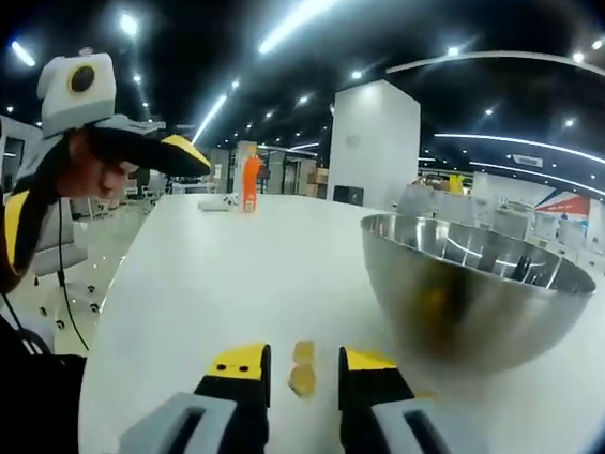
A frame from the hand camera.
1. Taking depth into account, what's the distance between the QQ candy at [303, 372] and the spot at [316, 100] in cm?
~464 cm
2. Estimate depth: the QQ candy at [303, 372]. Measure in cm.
~12 cm
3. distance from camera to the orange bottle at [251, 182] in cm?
~74 cm
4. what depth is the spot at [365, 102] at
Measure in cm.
~290 cm
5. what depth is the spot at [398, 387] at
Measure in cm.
~6 cm
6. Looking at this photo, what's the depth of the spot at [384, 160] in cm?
~287 cm
